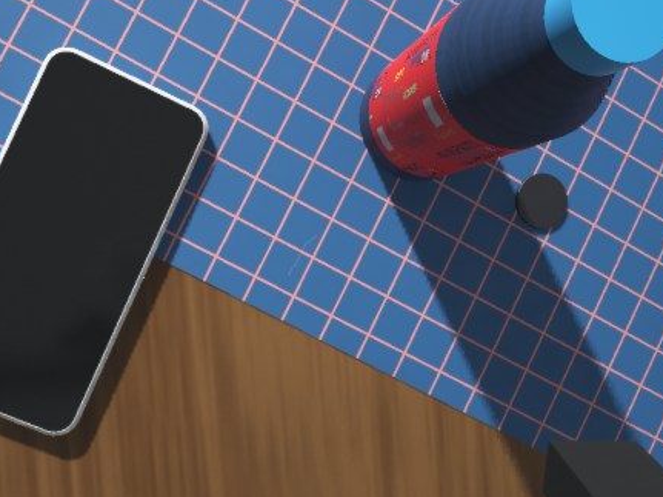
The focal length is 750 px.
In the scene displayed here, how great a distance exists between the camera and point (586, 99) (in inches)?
8.81

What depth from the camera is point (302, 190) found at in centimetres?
32.6

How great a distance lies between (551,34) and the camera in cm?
20.3

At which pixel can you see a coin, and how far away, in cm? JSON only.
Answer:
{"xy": [542, 200], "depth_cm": 35.0}

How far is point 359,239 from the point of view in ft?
1.087

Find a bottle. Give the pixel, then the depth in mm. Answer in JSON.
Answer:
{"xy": [517, 62], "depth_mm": 217}

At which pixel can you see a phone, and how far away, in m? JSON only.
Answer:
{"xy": [57, 243], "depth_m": 0.293}

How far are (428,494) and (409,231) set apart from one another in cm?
11.8

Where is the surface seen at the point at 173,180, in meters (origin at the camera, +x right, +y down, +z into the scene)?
(-0.064, -0.028, 0.305)

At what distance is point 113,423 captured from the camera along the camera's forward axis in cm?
30.4

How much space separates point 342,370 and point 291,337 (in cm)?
2.7

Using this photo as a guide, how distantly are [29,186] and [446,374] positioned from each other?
19.4 centimetres

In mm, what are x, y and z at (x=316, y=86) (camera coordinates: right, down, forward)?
(-7, -70, 329)

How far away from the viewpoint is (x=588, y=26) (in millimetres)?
193

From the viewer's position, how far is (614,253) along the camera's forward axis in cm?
36.1

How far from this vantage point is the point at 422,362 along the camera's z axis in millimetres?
336
